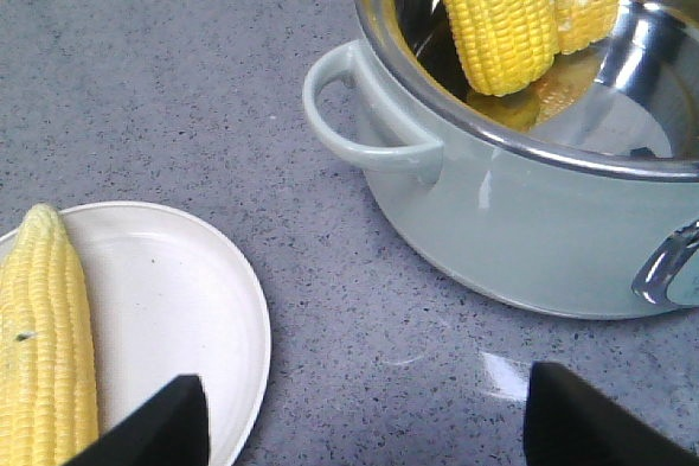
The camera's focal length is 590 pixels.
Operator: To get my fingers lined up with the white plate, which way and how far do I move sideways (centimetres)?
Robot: left: 10.2
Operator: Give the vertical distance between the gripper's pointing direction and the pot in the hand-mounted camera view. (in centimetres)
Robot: up: 0.9
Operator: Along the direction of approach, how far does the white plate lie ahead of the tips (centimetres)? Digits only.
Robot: 20.1
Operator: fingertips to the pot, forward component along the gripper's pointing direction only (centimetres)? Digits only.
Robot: 10.7
